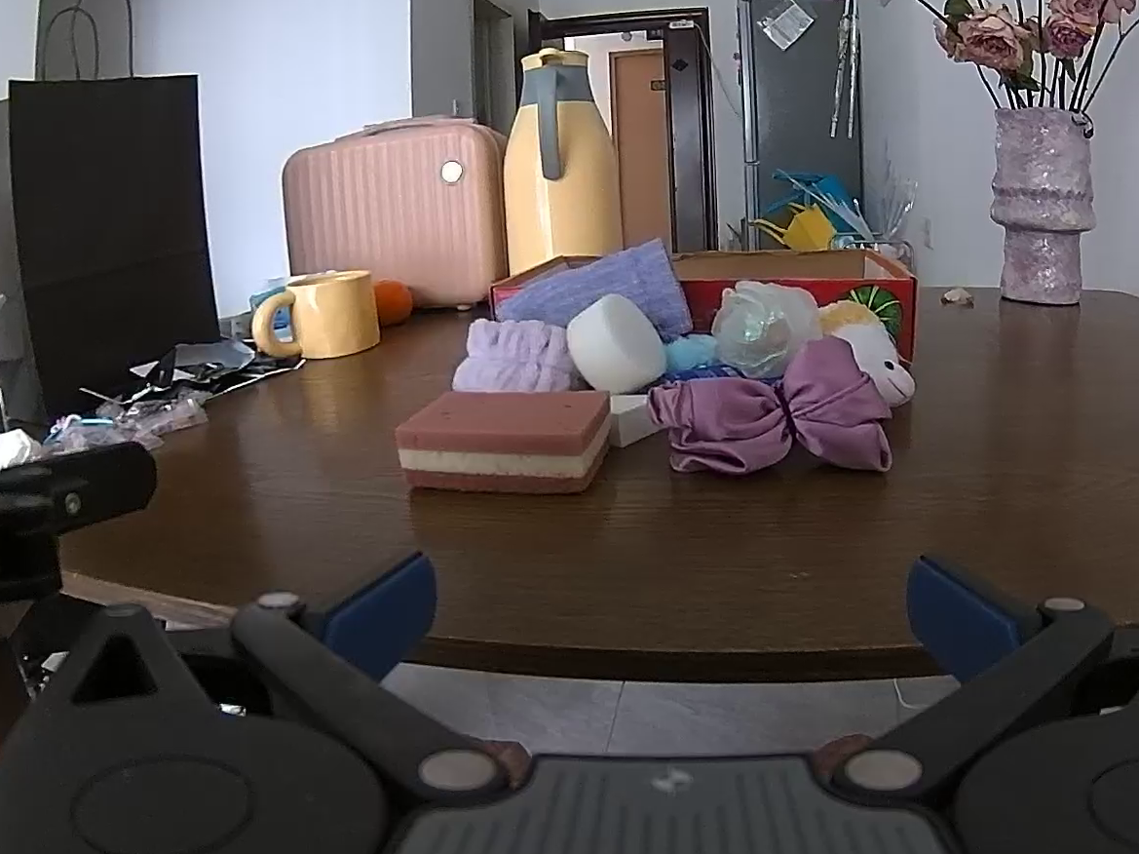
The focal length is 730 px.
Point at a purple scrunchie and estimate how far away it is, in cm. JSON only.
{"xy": [723, 424], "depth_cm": 35.5}
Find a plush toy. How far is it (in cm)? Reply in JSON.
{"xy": [864, 323], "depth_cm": 47.2}
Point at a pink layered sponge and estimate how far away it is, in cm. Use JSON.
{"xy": [474, 442], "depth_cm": 35.0}
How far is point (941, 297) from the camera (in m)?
0.85
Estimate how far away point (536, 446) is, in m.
0.35
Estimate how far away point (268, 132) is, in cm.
293.2
